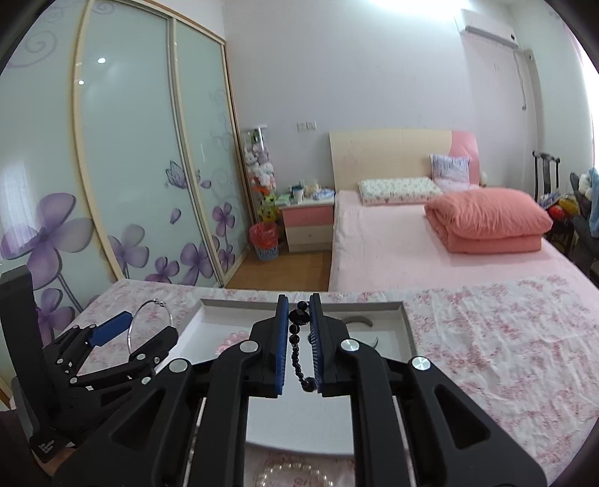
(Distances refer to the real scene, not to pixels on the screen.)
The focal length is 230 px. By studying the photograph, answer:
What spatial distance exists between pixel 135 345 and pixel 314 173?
6.718 ft

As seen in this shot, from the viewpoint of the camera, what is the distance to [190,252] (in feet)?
4.69

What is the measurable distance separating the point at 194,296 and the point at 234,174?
181.4 cm

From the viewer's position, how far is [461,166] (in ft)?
5.33

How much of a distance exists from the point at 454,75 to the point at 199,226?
267.0cm

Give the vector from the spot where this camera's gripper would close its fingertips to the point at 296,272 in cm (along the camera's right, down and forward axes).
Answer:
(-2.4, 19.6, 170.1)

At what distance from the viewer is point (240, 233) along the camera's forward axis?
6.926 ft

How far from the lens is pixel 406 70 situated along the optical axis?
4.943 feet

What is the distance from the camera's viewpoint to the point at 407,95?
1.62 meters

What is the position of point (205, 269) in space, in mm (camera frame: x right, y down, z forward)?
(-684, 192, 1583)

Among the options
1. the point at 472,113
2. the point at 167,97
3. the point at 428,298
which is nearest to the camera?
the point at 428,298

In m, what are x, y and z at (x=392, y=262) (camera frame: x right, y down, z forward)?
(0.419, 0.088, 0.973)

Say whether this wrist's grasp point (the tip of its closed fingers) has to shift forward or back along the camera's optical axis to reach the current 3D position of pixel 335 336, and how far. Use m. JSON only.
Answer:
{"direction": "back", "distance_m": 0.048}

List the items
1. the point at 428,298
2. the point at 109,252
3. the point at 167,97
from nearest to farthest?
the point at 428,298, the point at 109,252, the point at 167,97

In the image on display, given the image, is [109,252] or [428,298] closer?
[428,298]

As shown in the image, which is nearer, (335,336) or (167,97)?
(335,336)

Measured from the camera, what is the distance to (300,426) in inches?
7.22

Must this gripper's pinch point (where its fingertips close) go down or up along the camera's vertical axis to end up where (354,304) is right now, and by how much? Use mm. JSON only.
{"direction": "down", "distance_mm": 49}

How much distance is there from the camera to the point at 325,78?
1702 mm

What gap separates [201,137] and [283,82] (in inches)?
37.50

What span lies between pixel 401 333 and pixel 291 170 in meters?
2.05

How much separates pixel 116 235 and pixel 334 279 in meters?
1.04

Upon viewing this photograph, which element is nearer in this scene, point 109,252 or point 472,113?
point 109,252

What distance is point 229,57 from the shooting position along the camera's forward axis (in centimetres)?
169.6

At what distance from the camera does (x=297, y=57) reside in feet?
5.38

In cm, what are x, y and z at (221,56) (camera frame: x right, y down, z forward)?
(-76.3, -183.6, 161.3)

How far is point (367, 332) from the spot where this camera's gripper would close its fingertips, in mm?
205
